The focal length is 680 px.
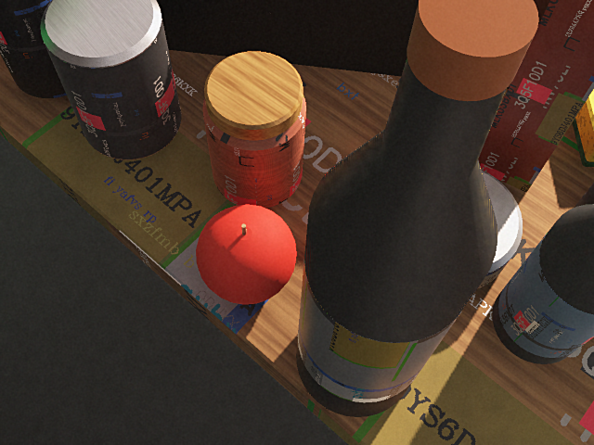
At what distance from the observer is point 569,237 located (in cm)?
34.6

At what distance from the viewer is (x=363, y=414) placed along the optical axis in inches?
16.29

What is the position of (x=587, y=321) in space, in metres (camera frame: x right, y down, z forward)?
(0.156, 0.053, 0.365)

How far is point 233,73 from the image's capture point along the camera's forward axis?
1.358 feet

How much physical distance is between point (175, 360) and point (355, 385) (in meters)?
0.943

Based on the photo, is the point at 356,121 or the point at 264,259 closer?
the point at 264,259

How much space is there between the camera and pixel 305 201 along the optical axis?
19.23 inches

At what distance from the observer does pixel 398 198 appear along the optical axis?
223 mm

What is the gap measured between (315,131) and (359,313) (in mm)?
272

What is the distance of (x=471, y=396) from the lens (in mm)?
427

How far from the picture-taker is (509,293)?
0.419m

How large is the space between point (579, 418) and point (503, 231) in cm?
12.5

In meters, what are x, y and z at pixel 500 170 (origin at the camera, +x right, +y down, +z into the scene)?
(0.147, -0.038, 0.490)

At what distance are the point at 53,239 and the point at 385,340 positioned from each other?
1189mm

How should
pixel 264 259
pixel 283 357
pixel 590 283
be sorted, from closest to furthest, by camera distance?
pixel 590 283 → pixel 264 259 → pixel 283 357

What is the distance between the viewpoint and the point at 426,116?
0.620ft

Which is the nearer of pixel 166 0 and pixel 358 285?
pixel 358 285
